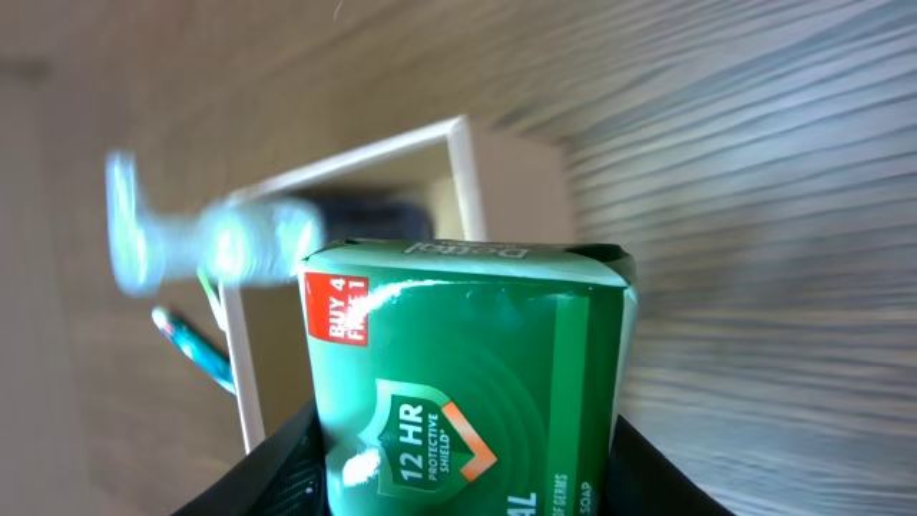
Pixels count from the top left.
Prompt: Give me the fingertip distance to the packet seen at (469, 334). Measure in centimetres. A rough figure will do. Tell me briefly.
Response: Distance from the fingertips to the packet: 3 cm.

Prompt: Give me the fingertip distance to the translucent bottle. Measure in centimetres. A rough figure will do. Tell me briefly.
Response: Distance from the fingertips to the translucent bottle: 16 cm.

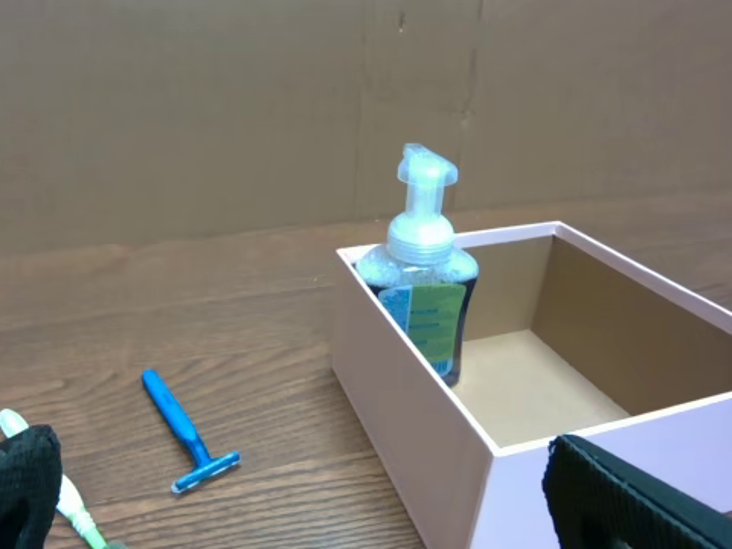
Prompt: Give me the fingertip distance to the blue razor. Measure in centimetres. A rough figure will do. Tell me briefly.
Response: Distance from the fingertips to the blue razor: 22 cm.

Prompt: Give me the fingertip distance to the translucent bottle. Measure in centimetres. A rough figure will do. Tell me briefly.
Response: Distance from the fingertips to the translucent bottle: 23 cm.

